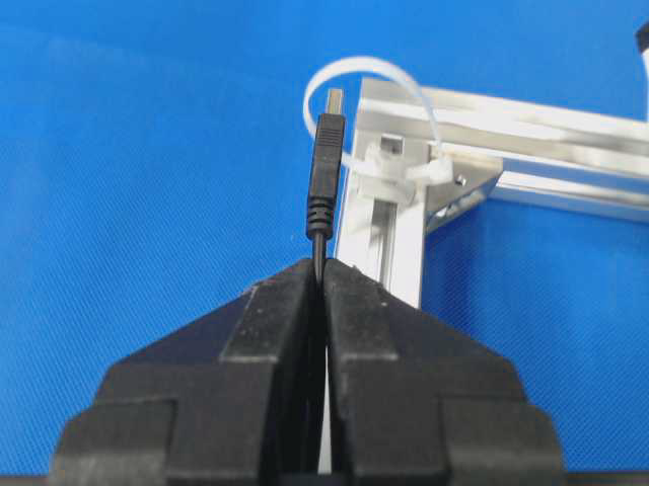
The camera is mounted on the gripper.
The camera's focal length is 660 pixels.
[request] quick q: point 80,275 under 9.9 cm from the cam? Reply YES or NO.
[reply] NO
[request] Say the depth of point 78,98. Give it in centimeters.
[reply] Estimated at 27.7 cm.
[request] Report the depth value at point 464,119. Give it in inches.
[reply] Close to 9.6 in.
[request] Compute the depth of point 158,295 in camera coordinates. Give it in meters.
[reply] It's 0.234 m away.
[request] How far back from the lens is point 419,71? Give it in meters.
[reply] I'd say 0.292 m.
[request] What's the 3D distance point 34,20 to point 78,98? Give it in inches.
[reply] About 2.1 in.
